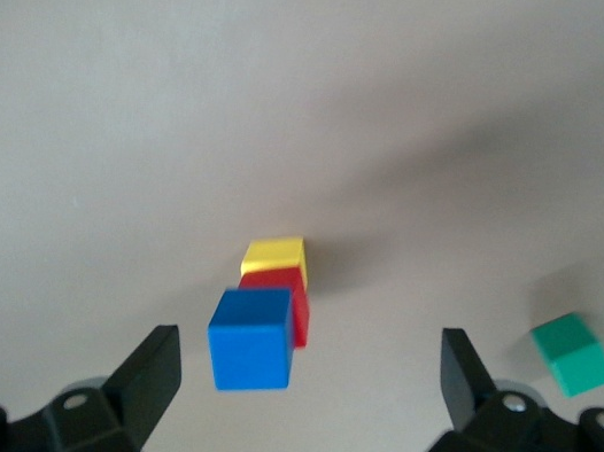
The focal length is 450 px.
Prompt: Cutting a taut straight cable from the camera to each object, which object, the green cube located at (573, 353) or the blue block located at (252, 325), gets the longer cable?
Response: the green cube

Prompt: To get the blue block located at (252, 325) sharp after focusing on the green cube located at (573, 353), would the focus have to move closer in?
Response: yes

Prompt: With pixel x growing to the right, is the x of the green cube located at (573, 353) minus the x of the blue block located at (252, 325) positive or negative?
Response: positive

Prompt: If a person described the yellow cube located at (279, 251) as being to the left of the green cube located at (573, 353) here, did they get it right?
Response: yes

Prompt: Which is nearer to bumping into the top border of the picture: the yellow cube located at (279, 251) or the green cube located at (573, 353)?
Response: the yellow cube

